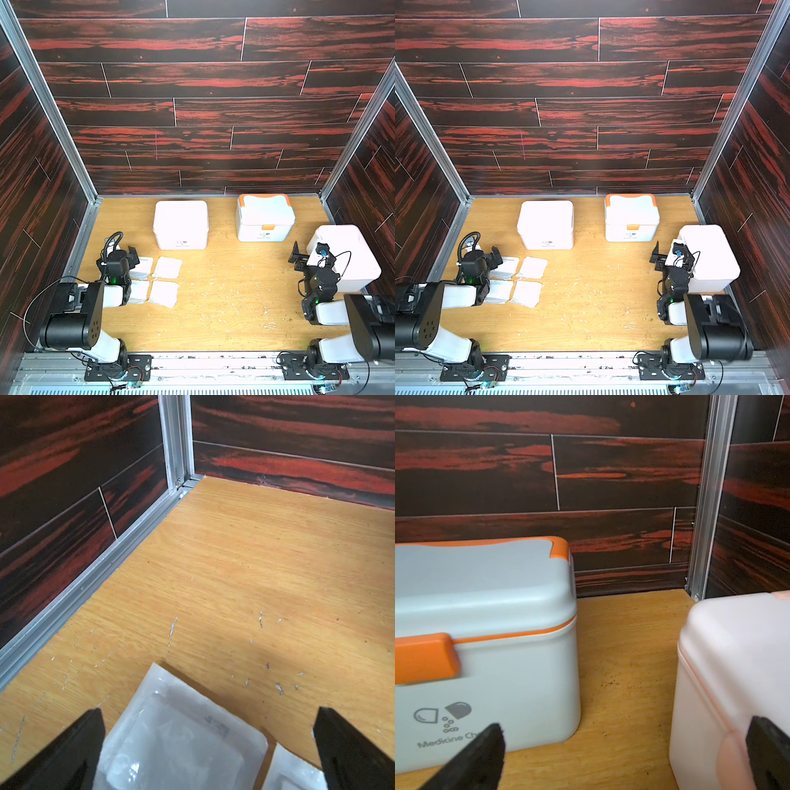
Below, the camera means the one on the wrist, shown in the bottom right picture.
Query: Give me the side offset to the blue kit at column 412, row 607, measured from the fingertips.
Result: 145 millimetres left
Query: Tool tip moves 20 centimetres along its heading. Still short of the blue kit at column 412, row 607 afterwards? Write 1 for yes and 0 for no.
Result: 0
